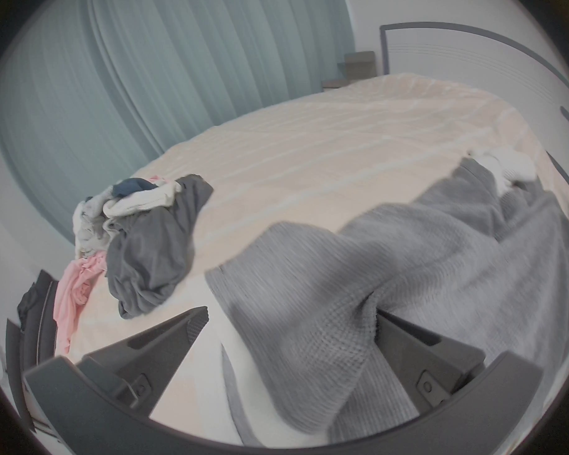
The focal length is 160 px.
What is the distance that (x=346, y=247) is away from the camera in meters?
0.117

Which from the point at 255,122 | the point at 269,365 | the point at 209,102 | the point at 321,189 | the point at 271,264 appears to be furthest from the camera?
the point at 209,102

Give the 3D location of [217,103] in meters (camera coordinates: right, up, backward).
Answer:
(-0.452, 0.839, -0.874)

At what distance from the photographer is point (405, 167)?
18.8 cm

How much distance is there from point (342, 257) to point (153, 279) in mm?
202

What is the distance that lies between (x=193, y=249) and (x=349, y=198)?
20.7cm

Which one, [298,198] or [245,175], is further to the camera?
[245,175]

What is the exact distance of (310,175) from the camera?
0.229 m

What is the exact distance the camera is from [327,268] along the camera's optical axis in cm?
11.7

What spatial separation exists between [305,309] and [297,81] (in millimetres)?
1424

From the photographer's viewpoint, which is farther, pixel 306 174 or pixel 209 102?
pixel 209 102

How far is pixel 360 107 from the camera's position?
1.350ft

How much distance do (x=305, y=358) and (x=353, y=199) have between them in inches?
6.31

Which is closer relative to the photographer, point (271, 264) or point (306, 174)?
point (271, 264)

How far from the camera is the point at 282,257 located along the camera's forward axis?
0.451ft

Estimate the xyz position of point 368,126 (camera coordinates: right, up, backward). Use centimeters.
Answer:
(18.9, 22.9, -30.3)

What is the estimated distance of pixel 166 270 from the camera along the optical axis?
0.159 m

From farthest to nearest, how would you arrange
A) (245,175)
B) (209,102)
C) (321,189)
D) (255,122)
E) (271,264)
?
1. (209,102)
2. (255,122)
3. (245,175)
4. (321,189)
5. (271,264)

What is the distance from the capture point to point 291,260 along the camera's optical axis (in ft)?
0.433

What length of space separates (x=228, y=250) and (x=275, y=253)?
6.4 cm

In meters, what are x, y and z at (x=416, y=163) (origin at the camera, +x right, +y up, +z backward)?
(0.193, 0.094, -0.187)

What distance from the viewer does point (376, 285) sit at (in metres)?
0.095

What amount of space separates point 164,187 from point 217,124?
1.047 meters
